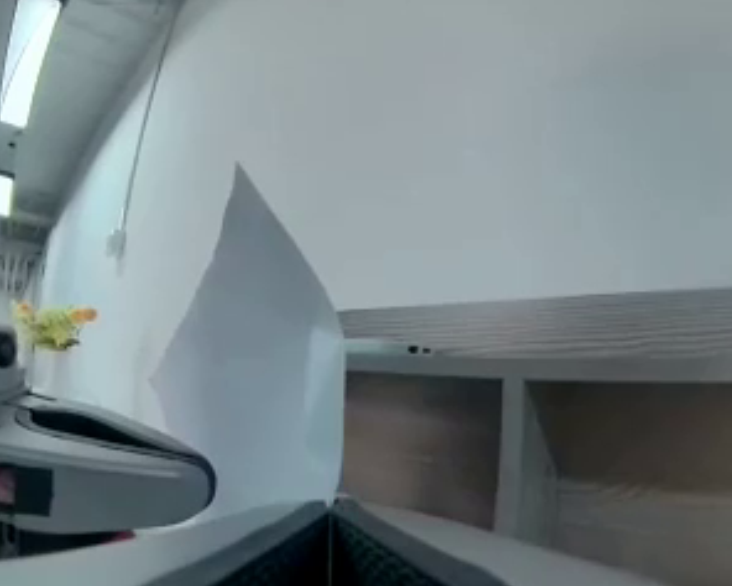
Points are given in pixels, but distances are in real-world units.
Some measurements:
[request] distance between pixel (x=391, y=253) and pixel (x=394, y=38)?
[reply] Approximately 32.9 cm
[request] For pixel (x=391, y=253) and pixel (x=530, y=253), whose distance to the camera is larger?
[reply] Pixel (x=391, y=253)
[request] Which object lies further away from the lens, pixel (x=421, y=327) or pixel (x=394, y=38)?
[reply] Pixel (x=394, y=38)
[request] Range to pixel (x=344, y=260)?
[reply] Approximately 48.0 cm
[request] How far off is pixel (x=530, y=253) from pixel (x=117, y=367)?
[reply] Approximately 121.0 cm
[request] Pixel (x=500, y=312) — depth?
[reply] Approximately 32.3 cm
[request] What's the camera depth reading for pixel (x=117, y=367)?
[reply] Approximately 103.6 cm
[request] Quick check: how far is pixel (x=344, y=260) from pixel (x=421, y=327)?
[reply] Approximately 15.8 cm
